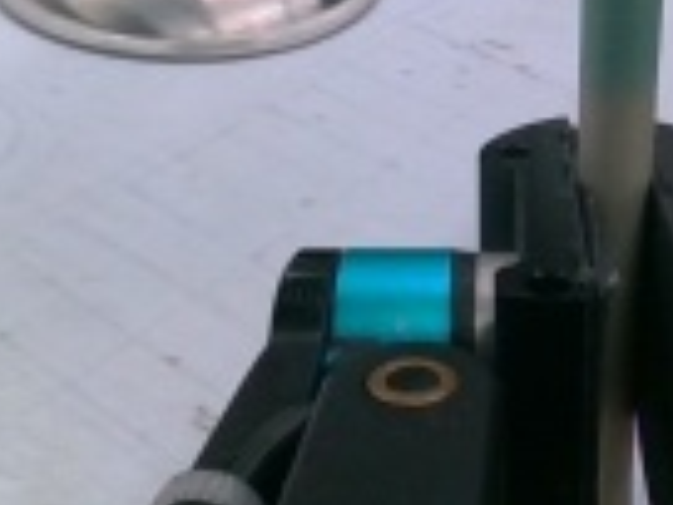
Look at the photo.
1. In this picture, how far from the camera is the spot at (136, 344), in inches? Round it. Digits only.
10
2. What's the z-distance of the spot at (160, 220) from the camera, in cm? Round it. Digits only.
30
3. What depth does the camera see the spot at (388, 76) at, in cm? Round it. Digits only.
36
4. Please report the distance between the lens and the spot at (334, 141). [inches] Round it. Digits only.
13
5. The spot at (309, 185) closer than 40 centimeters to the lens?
Yes.
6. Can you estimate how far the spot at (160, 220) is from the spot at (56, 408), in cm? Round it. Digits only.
7
